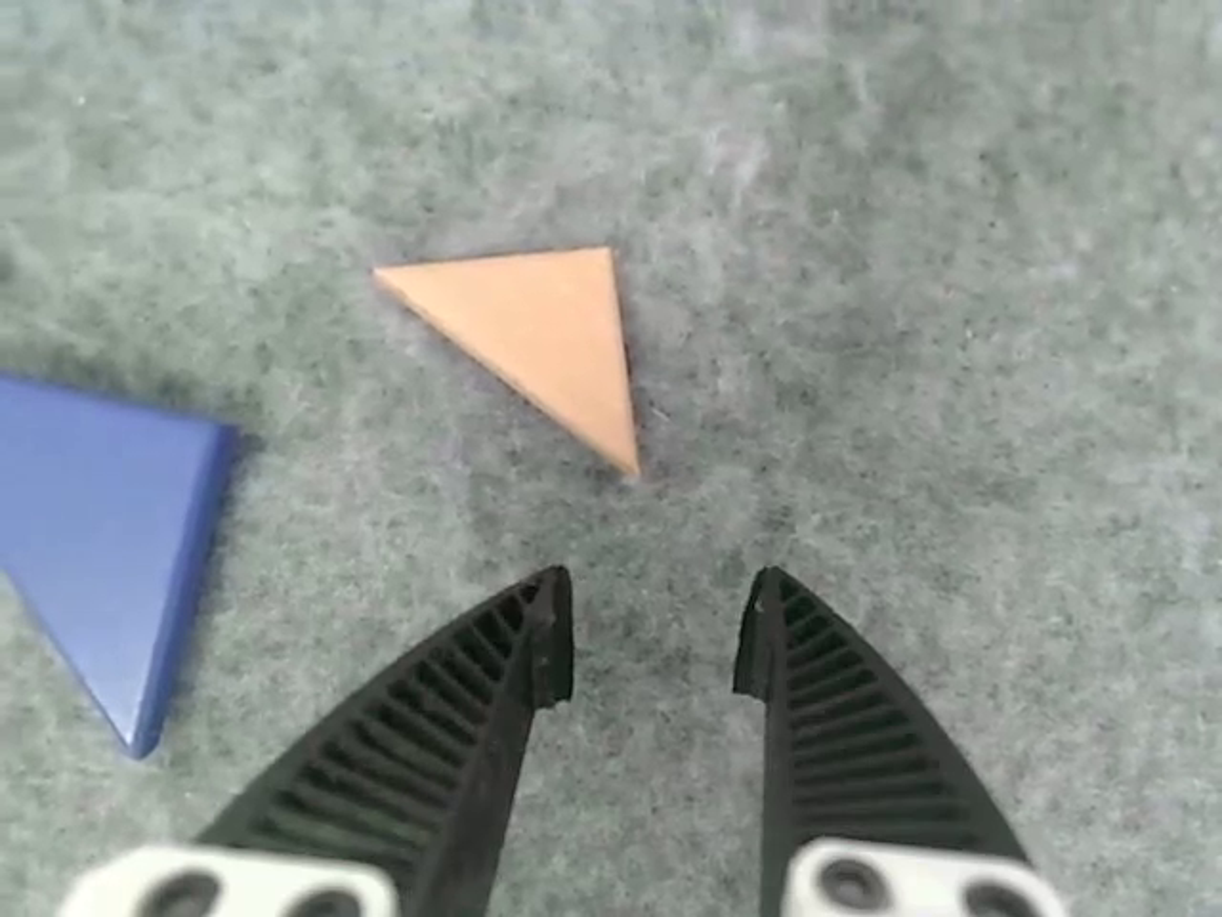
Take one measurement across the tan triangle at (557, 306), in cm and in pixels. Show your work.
Physical size ≈ 2.4 cm
Edge pixels: (502, 378), (603, 247)
Apparent size = sqrt((603 - 502)^2 + (378 - 247)^2) = 165 px
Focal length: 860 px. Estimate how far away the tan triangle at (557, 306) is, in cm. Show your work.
Distance = focal length * physical size / apparent size = 860 * 2.4 / 165 = 12.5 cm
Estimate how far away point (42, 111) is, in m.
0.125
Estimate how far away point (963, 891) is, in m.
0.074
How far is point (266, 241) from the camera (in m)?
0.129
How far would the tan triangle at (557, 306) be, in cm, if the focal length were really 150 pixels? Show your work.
Distance = focal length * physical size / apparent size = 150 * 2.4 / 165 = 2.2 cm
